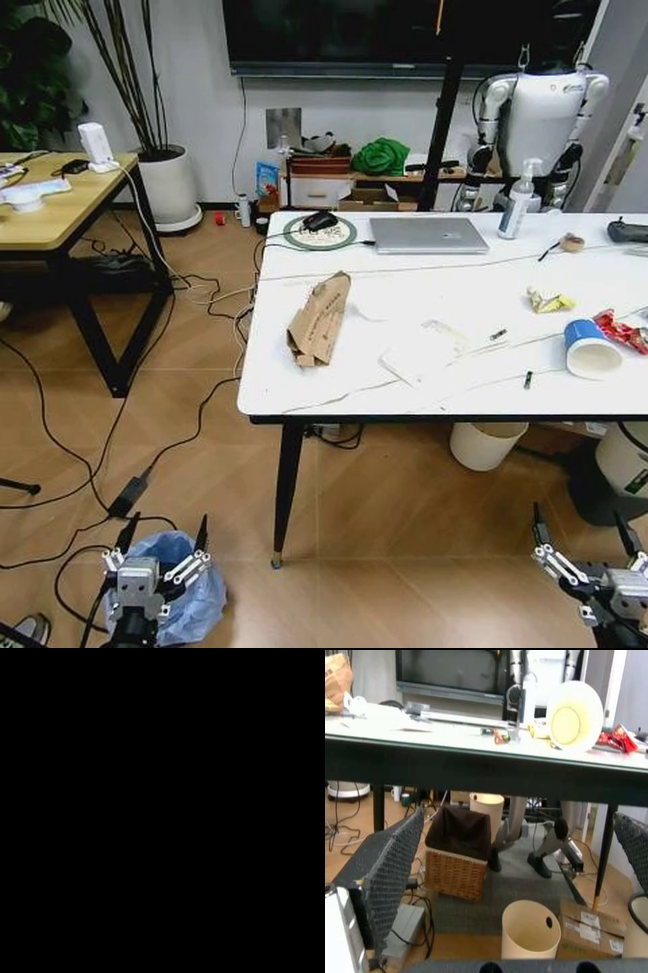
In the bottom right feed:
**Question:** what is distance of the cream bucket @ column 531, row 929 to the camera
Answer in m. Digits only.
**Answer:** 0.92

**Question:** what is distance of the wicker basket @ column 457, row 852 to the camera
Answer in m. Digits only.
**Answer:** 1.06

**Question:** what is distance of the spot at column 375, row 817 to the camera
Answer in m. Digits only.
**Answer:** 1.03

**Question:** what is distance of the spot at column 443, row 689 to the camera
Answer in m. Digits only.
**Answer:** 2.37

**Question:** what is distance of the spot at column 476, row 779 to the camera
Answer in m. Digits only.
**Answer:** 0.29

